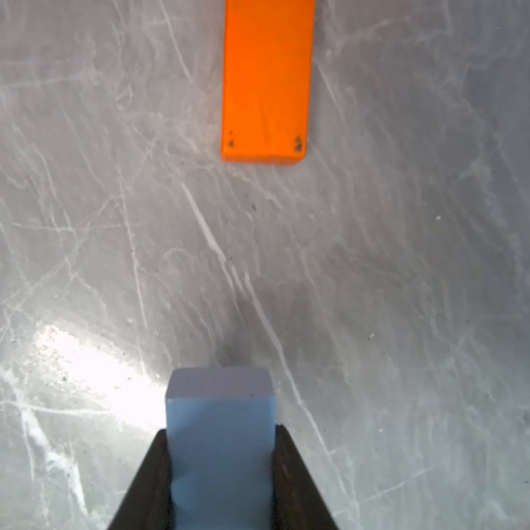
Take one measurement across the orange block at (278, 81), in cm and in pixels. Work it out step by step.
Real size: about 2.9 cm
Edges: (224, 80), (310, 83)
Size in the image = sqrt((310 - 224)^2 + (83 - 80)^2) = 86 px
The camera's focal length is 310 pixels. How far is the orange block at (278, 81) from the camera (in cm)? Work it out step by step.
Depth = focal length * real size / size in the image = 310 * 2.9 / 86 = 10.5 cm
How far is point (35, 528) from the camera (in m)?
0.133
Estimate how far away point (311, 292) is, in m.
0.125
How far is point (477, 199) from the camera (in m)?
0.126
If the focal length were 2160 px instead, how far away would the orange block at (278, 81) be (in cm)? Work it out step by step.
Depth = focal length * real size / size in the image = 2160 * 2.9 / 86 = 72.8 cm
